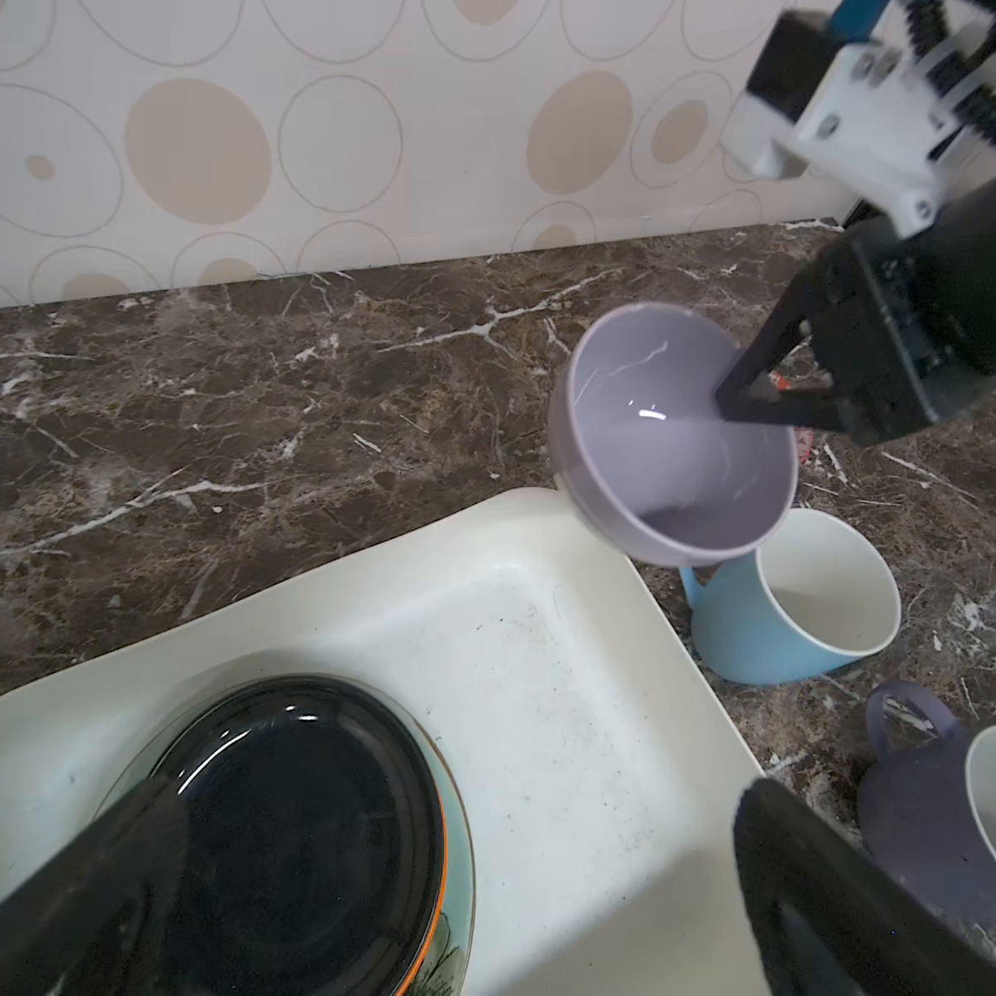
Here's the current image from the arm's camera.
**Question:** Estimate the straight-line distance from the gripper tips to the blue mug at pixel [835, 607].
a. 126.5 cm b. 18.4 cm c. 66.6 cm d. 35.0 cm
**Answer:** d

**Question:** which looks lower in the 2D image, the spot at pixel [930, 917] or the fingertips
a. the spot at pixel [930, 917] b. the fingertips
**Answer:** a

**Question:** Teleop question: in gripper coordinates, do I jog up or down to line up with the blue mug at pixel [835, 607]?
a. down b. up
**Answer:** a

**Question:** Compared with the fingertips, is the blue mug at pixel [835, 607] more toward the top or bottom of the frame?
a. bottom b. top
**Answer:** b

